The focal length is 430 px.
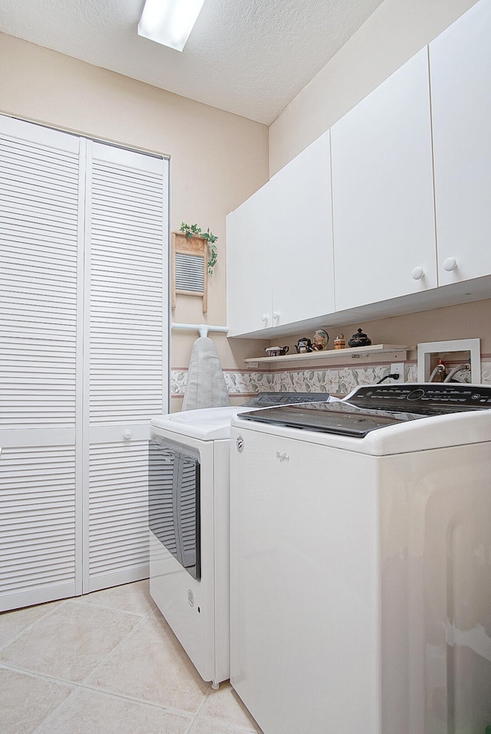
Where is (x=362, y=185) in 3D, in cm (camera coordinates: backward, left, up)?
(-159, -43, 67)

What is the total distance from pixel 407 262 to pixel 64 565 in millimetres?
2124

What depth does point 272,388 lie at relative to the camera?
113 inches

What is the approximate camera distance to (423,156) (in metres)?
1.35

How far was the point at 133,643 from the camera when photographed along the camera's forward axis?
5.90 feet

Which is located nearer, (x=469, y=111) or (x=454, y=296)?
(x=469, y=111)

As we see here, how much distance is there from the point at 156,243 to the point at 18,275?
77 cm

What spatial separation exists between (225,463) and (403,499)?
75 cm

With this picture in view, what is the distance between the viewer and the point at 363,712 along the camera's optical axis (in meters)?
0.93

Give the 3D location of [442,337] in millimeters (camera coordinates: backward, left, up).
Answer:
(-1668, -758, 114)

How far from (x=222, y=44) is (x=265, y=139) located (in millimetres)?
758

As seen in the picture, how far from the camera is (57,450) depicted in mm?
2207

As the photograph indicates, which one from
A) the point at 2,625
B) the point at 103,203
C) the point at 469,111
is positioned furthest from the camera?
the point at 103,203

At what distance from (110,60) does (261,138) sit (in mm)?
1030

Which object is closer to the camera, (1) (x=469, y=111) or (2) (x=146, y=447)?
(1) (x=469, y=111)

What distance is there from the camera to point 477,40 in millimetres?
1200

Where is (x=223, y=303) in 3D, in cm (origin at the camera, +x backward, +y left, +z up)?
(-274, 14, 40)

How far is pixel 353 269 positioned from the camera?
5.41 ft

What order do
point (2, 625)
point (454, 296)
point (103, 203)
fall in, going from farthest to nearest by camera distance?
point (103, 203), point (2, 625), point (454, 296)

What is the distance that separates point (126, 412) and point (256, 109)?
2.06m

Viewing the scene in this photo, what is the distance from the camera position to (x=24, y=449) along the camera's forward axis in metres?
2.13

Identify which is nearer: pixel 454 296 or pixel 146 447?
pixel 454 296

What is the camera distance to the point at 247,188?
9.36 feet
